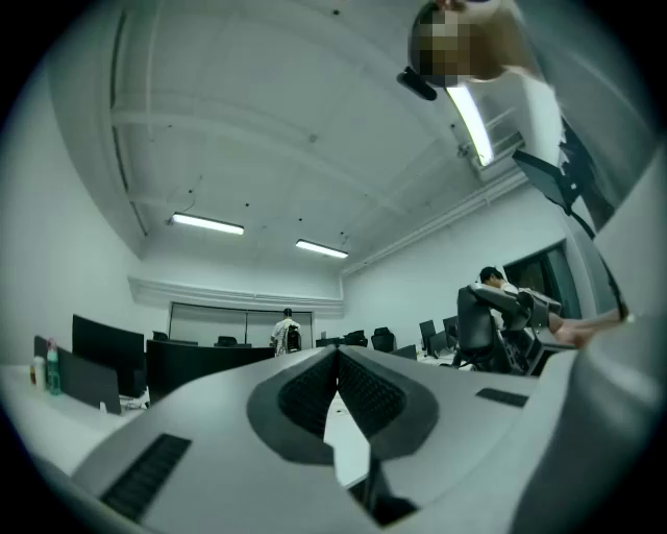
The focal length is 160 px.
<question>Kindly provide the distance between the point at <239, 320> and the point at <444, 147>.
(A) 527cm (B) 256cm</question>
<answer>(A) 527cm</answer>
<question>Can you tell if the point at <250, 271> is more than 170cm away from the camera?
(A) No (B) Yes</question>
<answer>(B) Yes</answer>
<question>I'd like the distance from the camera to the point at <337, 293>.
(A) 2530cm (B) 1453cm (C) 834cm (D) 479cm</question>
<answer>(D) 479cm</answer>
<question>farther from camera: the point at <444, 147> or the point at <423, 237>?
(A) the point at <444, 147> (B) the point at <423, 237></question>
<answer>(B) the point at <423, 237></answer>
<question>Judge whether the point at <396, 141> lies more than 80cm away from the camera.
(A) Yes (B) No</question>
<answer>(A) Yes</answer>
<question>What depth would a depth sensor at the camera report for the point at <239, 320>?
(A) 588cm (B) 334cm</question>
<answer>(B) 334cm</answer>
